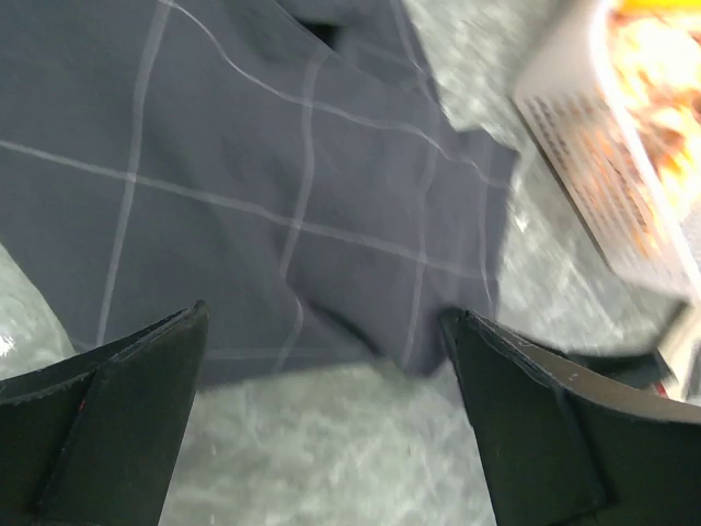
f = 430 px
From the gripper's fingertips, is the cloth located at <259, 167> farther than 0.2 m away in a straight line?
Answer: no
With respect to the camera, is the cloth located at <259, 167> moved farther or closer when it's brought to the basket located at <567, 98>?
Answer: farther
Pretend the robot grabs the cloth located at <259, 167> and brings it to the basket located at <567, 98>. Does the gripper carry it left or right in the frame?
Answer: right
